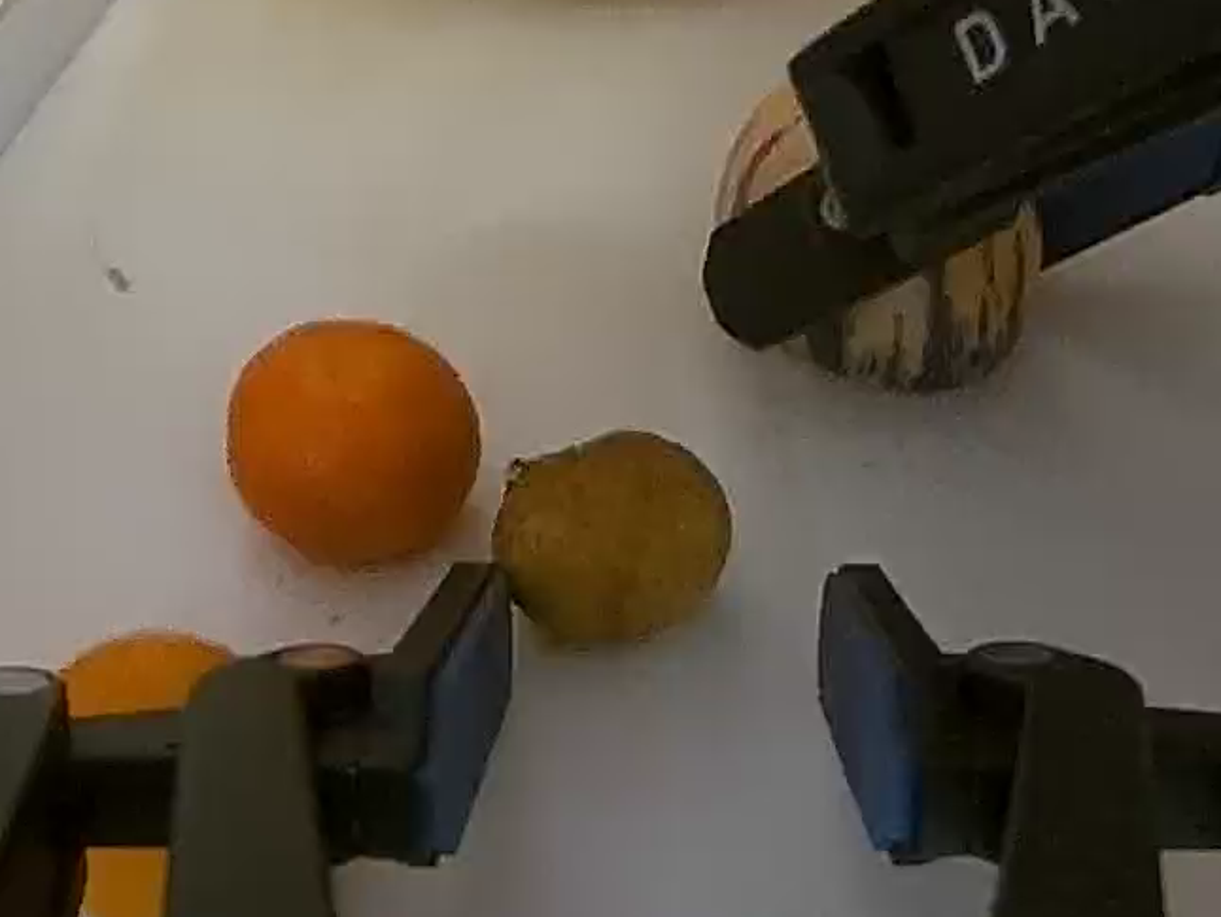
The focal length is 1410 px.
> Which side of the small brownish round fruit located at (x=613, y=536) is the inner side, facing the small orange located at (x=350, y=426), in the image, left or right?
left
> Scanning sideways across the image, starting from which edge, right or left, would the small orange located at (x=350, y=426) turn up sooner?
left
